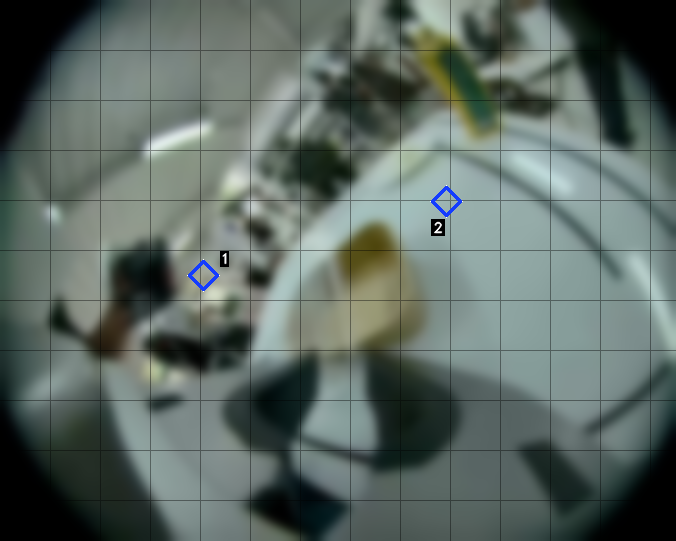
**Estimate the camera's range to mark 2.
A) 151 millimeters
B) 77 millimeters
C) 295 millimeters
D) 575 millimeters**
A)

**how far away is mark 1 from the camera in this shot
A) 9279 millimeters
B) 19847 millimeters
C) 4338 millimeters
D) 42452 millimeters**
C)

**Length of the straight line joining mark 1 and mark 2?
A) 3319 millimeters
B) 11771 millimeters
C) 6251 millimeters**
C)

